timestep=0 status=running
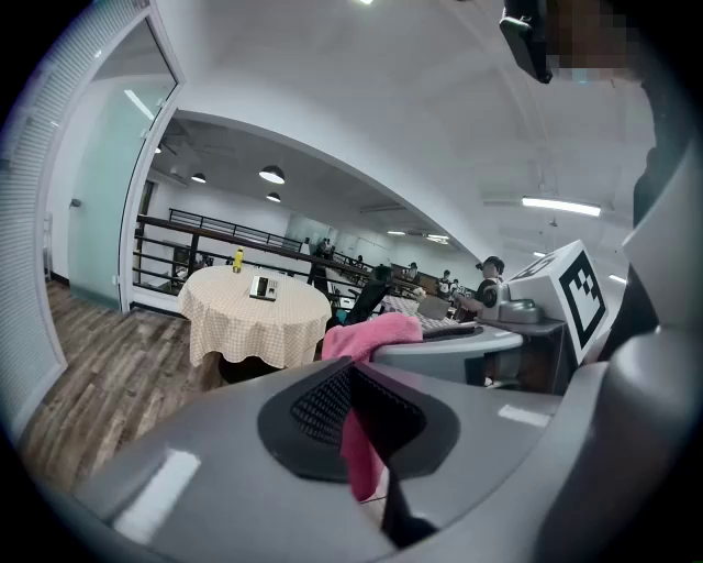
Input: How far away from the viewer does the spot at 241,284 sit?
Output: 3.4 ft.
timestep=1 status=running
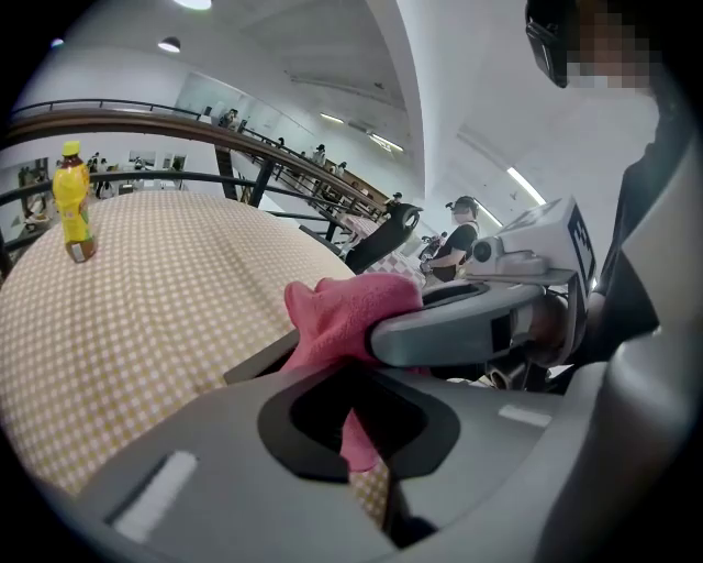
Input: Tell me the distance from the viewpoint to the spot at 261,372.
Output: 0.5 ft.
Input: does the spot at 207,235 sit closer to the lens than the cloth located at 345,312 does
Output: No.
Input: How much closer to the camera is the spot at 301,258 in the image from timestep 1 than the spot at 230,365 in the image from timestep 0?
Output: 2.0 ft.
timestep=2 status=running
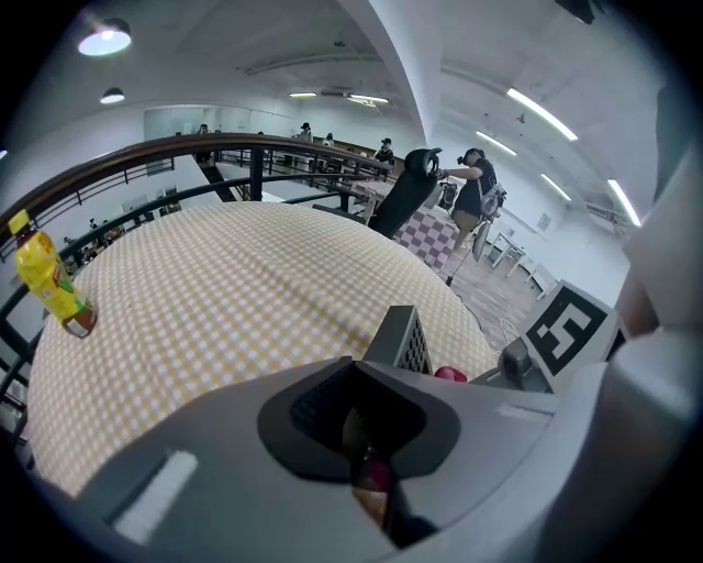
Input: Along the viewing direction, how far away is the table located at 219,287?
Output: 0.8 ft.
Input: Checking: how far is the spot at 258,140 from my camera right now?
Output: 2.0 ft.
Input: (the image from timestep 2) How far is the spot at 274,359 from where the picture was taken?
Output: 0.6 ft.
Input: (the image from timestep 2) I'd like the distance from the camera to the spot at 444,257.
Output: 4.3 ft.
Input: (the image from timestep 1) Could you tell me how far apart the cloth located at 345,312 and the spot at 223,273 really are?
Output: 1.1 ft.
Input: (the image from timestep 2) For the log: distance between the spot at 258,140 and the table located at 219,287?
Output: 2.7 ft.
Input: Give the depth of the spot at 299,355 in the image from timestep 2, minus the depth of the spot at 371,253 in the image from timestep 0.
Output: -28.0 ft.
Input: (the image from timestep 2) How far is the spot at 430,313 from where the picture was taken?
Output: 1.1 ft.
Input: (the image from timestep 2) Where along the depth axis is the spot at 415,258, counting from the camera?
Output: 1.7 ft.
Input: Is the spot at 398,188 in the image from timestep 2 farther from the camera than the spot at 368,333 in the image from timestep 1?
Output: Yes.
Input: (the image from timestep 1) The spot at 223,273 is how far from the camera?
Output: 1.0 ft.
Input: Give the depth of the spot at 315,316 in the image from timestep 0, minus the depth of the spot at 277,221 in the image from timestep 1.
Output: 1.3 ft.
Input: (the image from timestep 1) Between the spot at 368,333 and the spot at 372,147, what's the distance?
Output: 23.8 ft.
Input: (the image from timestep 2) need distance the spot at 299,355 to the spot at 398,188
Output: 3.5 ft.
